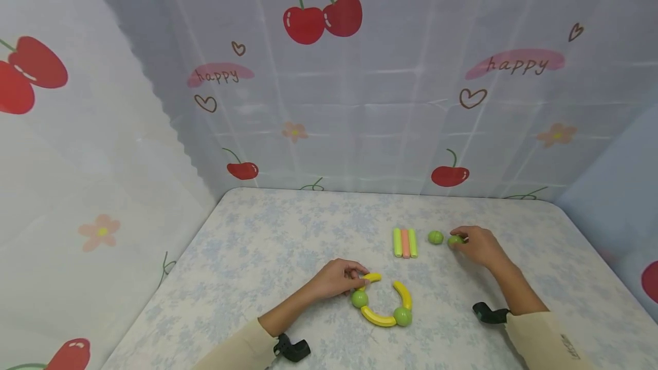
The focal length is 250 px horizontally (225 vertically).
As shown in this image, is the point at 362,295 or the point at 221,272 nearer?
the point at 362,295

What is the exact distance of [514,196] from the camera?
27.85 inches

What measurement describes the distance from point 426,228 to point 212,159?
25.33 inches

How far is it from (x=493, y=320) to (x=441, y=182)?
38.5 cm

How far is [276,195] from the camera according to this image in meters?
0.802

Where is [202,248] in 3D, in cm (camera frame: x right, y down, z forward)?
(-33.0, 18.8, 65.1)

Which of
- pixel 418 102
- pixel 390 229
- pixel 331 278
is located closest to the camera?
pixel 331 278

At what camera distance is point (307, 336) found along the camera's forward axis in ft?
1.541

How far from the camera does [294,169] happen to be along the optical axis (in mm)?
749

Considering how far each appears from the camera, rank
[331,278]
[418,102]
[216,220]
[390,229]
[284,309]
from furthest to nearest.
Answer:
[216,220]
[390,229]
[418,102]
[331,278]
[284,309]

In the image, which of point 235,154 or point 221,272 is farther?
point 235,154

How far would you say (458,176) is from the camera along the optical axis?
68.1 centimetres

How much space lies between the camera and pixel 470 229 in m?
0.528

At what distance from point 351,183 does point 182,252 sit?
50.7 centimetres

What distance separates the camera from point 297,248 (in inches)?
24.94

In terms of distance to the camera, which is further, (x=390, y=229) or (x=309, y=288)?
(x=390, y=229)

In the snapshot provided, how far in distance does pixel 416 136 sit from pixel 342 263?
1.243 ft

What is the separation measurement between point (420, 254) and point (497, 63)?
0.469 m

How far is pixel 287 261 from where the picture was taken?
60.4 cm

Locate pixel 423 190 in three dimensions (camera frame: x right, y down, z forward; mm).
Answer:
(287, 18, 731)

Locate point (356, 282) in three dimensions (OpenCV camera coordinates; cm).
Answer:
(6.1, 22.6, 51.0)

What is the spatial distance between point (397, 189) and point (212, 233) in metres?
0.557

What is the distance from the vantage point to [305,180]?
2.559ft
